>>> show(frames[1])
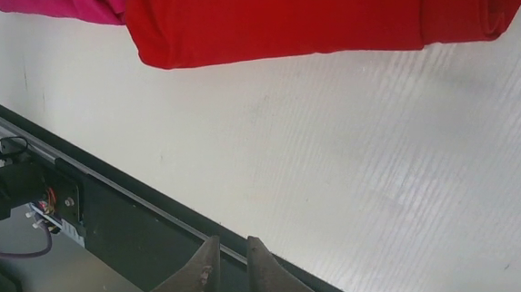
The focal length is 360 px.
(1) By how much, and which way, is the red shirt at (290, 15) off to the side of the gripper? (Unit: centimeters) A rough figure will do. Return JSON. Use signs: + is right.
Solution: {"right_cm": 4}
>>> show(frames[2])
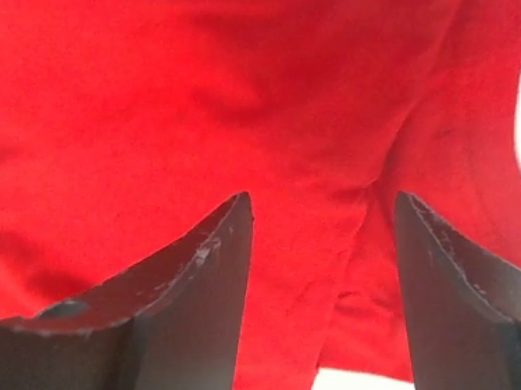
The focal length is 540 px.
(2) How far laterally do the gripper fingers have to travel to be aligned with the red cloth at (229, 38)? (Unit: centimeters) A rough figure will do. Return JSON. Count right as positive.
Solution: {"right_cm": -3}
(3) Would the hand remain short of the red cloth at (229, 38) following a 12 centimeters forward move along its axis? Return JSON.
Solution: {"result": false}
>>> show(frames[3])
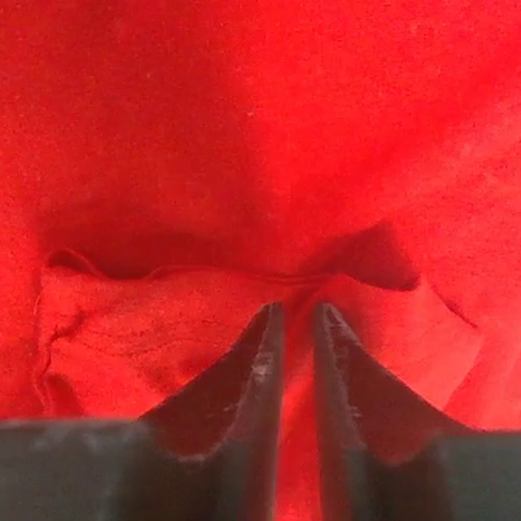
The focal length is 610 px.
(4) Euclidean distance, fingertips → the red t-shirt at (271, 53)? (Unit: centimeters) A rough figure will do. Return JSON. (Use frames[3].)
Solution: {"result_cm": 6}
